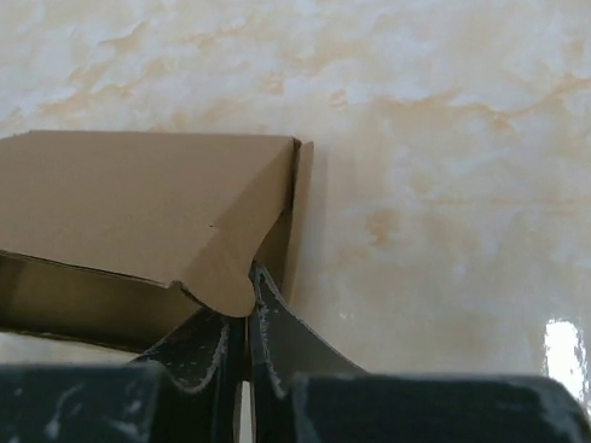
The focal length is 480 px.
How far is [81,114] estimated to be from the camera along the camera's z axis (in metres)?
0.225

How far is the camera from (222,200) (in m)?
0.124

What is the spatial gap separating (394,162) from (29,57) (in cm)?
19.8

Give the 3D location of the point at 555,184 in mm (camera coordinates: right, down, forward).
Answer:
(95, -14, 179)

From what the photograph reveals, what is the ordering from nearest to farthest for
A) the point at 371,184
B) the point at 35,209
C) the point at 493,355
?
the point at 35,209
the point at 493,355
the point at 371,184

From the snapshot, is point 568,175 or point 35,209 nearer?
point 35,209

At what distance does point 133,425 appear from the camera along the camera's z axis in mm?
31

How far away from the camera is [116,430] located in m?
0.030

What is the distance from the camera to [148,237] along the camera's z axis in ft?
0.332

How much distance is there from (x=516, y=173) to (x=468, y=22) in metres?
0.068

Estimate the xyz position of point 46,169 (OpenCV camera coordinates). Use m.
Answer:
(-0.083, -0.017, 0.152)

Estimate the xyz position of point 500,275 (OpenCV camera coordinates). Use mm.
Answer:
(74, 19, 176)

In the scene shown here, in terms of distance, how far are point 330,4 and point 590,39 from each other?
0.105m

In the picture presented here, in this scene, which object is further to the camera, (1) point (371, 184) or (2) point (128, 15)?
(2) point (128, 15)

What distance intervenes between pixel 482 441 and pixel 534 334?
0.156 metres

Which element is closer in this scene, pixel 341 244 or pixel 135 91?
pixel 341 244

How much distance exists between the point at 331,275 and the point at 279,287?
2.1cm

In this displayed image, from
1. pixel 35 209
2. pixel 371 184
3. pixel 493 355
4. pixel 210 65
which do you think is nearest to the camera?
pixel 35 209

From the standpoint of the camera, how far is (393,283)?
182 mm

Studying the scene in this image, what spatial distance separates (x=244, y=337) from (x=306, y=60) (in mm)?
148

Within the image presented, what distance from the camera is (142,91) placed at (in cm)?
22.1

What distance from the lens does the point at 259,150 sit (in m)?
0.176

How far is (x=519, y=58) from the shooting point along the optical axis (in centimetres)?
19.2
